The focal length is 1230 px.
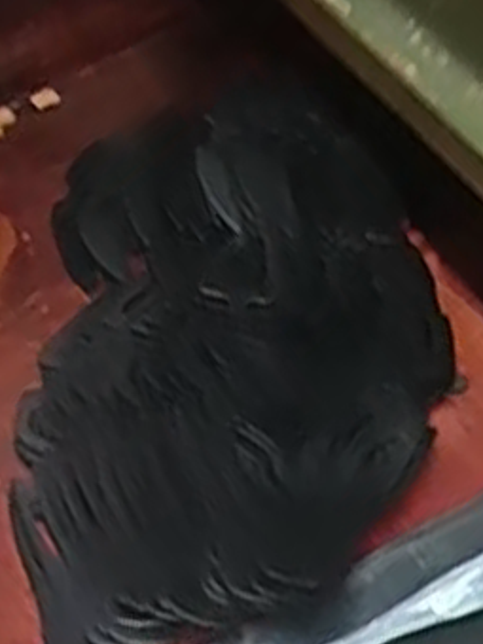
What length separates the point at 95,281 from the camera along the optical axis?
579 millimetres

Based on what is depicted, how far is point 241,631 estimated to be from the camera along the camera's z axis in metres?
0.472

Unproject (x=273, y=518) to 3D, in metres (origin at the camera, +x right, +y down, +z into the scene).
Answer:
(0.013, 0.073, 0.478)

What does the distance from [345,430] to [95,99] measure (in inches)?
10.78

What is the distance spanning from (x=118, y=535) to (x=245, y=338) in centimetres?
9.3

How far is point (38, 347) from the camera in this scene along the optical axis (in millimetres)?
569

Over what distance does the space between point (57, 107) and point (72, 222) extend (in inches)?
3.78

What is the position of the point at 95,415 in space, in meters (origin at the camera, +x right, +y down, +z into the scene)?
(-0.060, 0.038, 0.522)

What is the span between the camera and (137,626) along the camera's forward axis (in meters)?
0.473

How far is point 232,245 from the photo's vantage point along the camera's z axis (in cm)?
54.5

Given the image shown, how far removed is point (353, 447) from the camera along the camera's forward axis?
1.607 ft

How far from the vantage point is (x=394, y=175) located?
0.593m

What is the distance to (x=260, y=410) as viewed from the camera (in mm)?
495

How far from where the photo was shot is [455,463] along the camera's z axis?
0.512 m

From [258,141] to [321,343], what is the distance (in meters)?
0.121

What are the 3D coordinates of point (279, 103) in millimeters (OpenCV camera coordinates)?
(18, -107, 592)

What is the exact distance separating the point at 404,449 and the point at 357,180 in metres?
0.157
